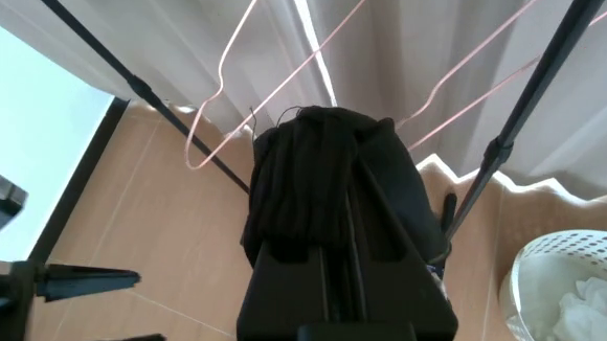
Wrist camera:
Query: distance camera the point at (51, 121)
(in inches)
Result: 61.3 inches.
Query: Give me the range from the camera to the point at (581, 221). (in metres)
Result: 1.165 metres.
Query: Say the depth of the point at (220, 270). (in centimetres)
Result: 140.4 centimetres.
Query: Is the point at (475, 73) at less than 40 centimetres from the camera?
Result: No.
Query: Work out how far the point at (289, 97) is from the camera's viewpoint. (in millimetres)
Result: 1094 millimetres.
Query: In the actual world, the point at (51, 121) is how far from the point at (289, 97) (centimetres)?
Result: 121.7 centimetres.
